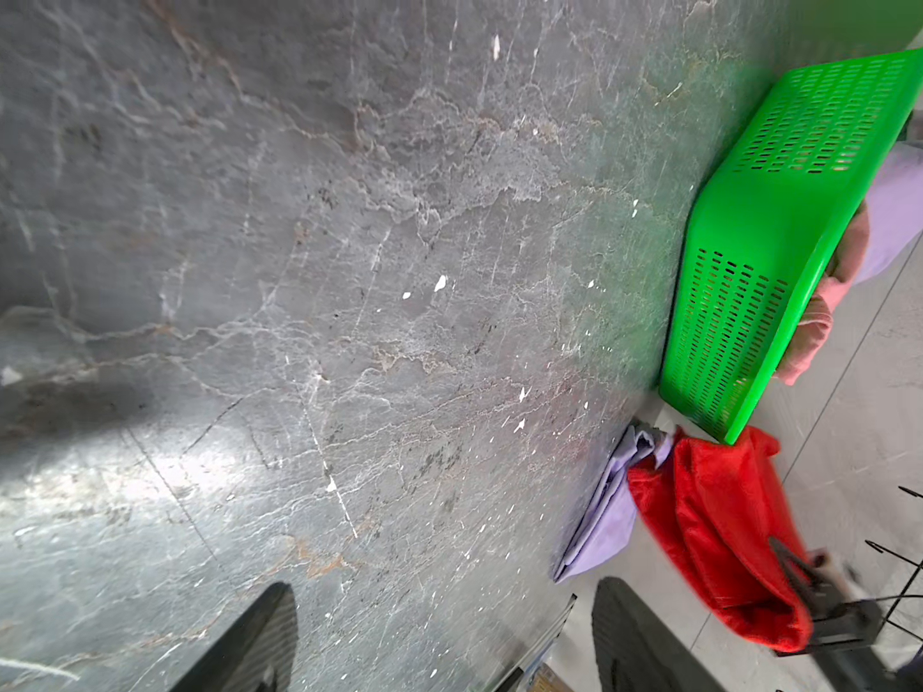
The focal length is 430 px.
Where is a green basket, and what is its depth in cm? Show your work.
Pixel: (789, 184)
Endpoints: (718, 169), (842, 234)
Apparent size = √((842 - 718)² + (234 - 169)²) = 140 px
Real size ≈ 10.4 cm
Distance from the camera = focal length × real size / apparent size = 430 × 10.4 / 140 = 31.9 cm
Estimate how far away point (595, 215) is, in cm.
22.4
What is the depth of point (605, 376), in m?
0.356
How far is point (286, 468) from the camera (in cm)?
13.4
